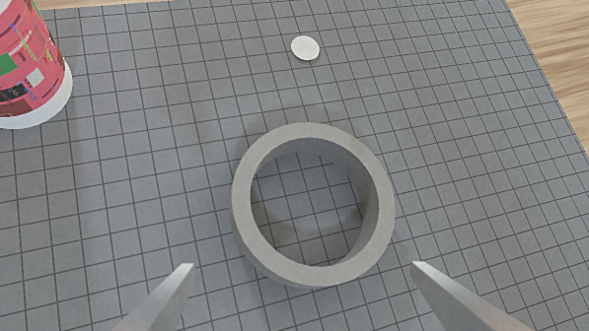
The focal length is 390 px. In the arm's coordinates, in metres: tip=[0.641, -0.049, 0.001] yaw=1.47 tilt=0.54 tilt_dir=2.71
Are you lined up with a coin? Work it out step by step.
Coin: pixel (305, 48)
Where the gripper would land: (266, 282)
Error right in the image ≈ 0.030 m
Error up in the image ≈ 0.164 m
Image right, in the arm's axes = (cos(yaw), sin(yaw)) = (cos(1.47), sin(1.47)) = (0.101, 0.995)
Image up, in the arm's axes = (-sin(yaw), cos(yaw)) = (-0.995, 0.101)
Move = error right · image right + error up · image up = 0.030 · (0.101, 0.995) + 0.164 · (-0.995, 0.101) = (-0.160, 0.046) m
Goal = tip + move = (0.641, -0.049) + (-0.160, 0.046) = (0.481, -0.003) m
Distance to move = √((-0.160)² + 0.046²) = 0.166 m
Lined up (within 0.02 m)? 0.166 ≥ 0.02, so no
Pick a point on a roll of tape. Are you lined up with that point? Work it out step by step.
Roll of tape: pixel (357, 171)
Where the gripper would land: (266, 282)
Error right in the image ≈ 0.057 m
Error up in the image ≈ 0.066 m
Image right, in the arm's axes = (cos(yaw), sin(yaw)) = (cos(1.47), sin(1.47)) = (0.101, 0.995)
Image up, in the arm's axes = (-sin(yaw), cos(yaw)) = (-0.995, 0.101)
Move = error right · image right + error up · image up = 0.057 · (0.101, 0.995) + 0.066 · (-0.995, 0.101) = (-0.060, 0.063) m
Goal = tip + move = (0.641, -0.049) + (-0.060, 0.063) = (0.581, 0.014) m
Distance to move = √((-0.060)² + 0.063²) = 0.087 m
Lined up (within 0.02 m)? 0.087 ≥ 0.02, so no
